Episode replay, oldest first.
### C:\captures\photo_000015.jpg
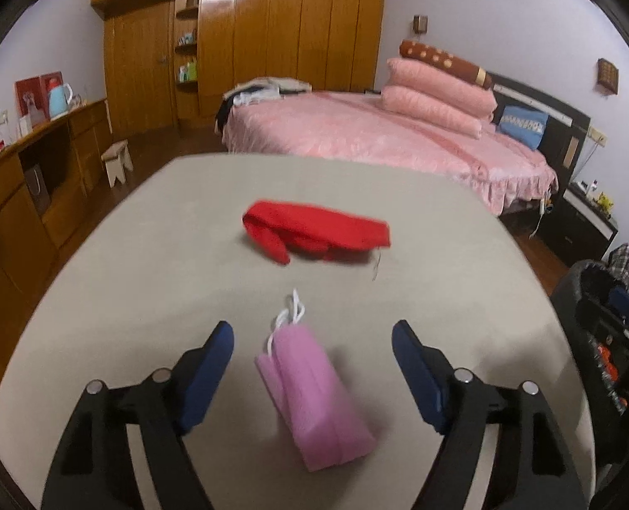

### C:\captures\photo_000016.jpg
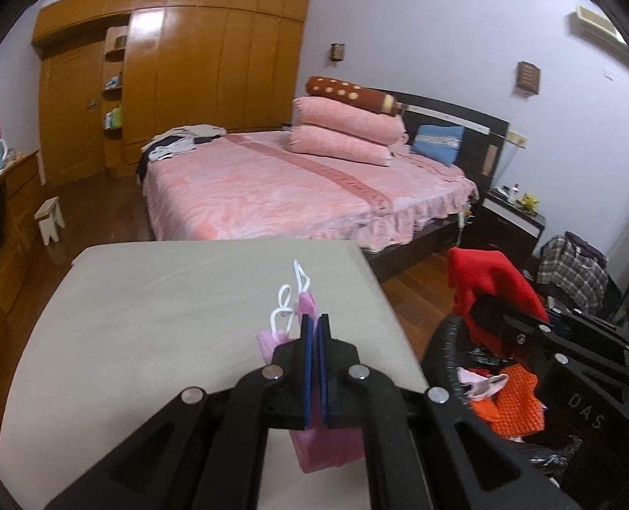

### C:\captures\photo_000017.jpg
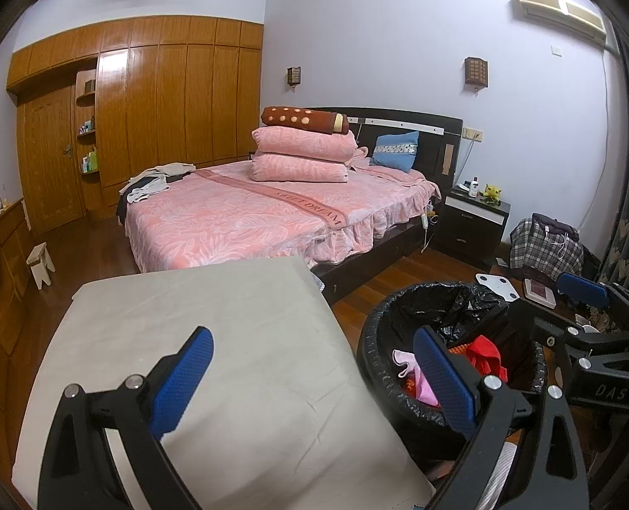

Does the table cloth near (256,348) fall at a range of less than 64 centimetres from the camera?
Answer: Yes.
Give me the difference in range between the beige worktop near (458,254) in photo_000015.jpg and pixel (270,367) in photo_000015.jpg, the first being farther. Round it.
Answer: 11 centimetres.
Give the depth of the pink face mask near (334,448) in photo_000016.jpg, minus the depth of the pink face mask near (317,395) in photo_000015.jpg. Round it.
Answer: -4 centimetres.
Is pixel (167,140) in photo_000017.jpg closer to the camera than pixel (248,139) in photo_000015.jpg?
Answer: No.
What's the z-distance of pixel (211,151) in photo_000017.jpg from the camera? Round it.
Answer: 311 centimetres.
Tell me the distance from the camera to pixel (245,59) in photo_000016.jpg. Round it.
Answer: 245 centimetres.
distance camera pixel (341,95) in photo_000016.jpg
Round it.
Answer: 120 centimetres.
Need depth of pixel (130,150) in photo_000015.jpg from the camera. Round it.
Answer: 209 centimetres.
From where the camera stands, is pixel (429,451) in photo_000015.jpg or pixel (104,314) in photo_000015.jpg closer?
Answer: Pixel (429,451) in photo_000015.jpg.
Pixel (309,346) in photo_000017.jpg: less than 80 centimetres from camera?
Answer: Yes.
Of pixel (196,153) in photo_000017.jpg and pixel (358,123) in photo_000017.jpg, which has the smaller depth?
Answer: Pixel (358,123) in photo_000017.jpg.
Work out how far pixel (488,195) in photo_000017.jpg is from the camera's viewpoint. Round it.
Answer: 156 centimetres.
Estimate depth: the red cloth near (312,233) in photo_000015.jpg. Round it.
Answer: 21 centimetres.
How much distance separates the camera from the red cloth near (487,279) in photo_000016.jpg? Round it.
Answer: 11 centimetres.
